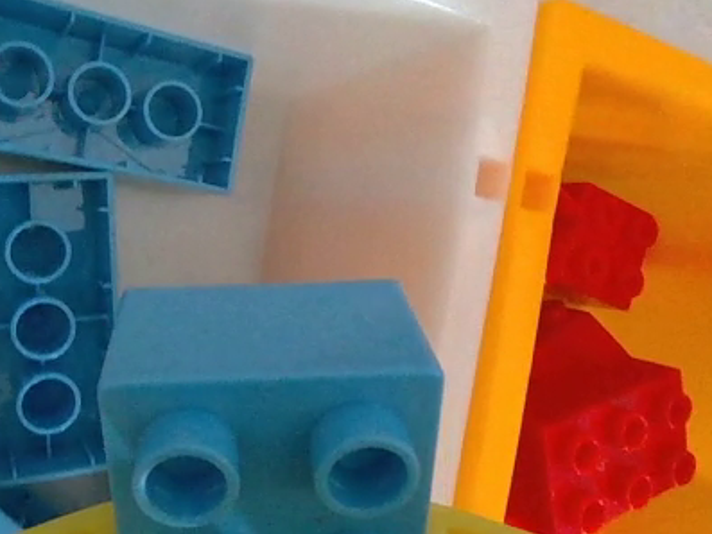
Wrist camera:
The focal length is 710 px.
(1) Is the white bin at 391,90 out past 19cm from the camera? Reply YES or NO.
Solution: NO
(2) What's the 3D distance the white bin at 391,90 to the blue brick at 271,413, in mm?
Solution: It comes to 89mm.
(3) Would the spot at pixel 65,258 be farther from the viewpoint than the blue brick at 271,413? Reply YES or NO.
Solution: YES
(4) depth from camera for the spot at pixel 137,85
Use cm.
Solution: Its depth is about 14.8cm.
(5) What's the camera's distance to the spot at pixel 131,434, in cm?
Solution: About 6.4cm from the camera.
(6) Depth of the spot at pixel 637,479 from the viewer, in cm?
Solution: About 18.2cm from the camera.
